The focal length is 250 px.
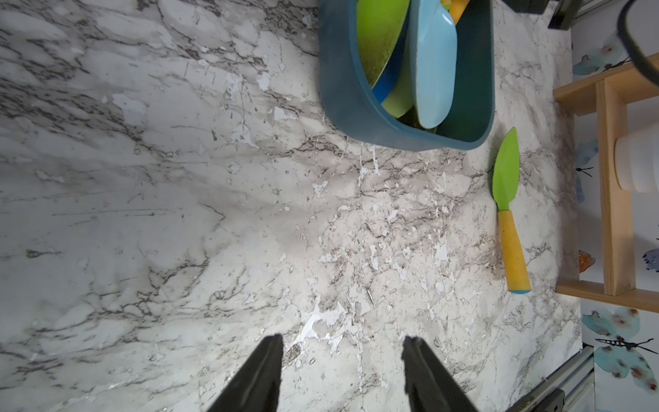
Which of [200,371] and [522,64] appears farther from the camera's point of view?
[522,64]

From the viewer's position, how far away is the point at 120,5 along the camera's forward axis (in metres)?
0.149

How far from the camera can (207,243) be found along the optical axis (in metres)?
0.167

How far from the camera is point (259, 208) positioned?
7.25 inches

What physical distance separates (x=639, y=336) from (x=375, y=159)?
714 millimetres

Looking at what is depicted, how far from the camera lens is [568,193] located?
1.659 ft

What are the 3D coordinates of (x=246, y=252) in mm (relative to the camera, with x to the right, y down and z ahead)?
(-57, 30, 179)

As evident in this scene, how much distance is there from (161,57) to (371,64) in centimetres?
12.9

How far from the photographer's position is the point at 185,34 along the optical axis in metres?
0.164

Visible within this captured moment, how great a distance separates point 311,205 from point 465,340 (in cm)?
25.9

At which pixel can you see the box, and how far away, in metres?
(407, 129), 0.168 metres

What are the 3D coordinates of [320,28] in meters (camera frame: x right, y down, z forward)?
(-0.006, -0.131, 0.199)

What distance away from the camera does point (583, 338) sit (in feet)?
1.854

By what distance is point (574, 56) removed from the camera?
0.590 metres

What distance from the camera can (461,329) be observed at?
0.301 metres

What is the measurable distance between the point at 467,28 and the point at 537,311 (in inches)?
16.95

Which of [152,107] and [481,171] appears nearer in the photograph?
[152,107]

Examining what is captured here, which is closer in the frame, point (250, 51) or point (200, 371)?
point (200, 371)
